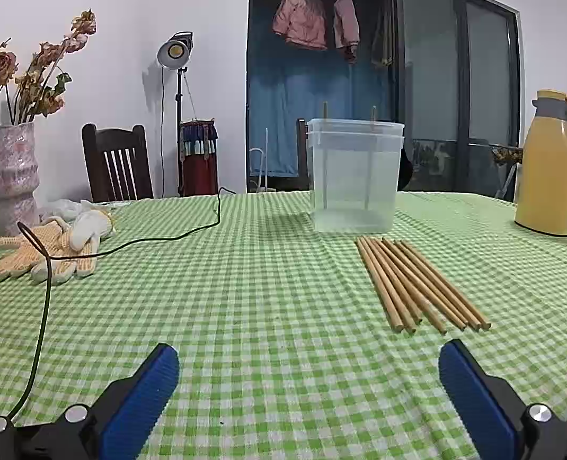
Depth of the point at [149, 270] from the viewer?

Approximately 36.8 centimetres.

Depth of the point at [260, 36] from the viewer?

Approximately 290.4 centimetres.

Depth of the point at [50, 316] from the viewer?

Approximately 25.8 centimetres.

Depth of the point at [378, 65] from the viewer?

Approximately 283.1 centimetres.

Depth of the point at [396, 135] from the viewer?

Approximately 46.6 centimetres.

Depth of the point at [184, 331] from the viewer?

Approximately 25.0 centimetres.

